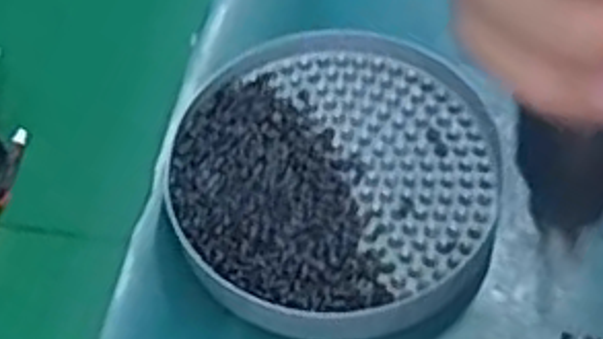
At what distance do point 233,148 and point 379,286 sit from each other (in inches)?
2.79

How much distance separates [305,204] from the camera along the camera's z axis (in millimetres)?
391

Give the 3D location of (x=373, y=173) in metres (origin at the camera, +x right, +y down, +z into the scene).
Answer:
(0.025, 0.001, 0.403)

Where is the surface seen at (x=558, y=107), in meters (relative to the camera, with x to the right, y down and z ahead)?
(0.052, -0.012, 0.236)

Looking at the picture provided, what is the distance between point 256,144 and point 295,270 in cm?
5.1

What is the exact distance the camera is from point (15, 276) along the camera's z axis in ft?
1.344

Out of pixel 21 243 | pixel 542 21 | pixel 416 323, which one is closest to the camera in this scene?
pixel 542 21

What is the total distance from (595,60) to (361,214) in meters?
0.175

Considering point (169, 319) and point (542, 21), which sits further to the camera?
point (169, 319)

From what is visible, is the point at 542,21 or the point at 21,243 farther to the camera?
the point at 21,243

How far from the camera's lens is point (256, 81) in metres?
0.427

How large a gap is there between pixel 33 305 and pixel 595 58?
0.242 metres

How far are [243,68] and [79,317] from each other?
108 mm

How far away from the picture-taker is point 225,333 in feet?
1.248

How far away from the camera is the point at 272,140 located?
0.405m

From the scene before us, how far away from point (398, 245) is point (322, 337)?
0.040 m

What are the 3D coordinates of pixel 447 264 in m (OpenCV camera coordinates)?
(0.048, 0.031, 0.383)

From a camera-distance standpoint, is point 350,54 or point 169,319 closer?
point 169,319

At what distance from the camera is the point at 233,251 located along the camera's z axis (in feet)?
1.245

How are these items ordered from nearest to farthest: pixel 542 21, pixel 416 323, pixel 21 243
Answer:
pixel 542 21, pixel 416 323, pixel 21 243

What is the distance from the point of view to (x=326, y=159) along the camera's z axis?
1.329ft

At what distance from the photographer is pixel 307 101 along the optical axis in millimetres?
421

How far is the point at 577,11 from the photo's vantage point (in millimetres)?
221
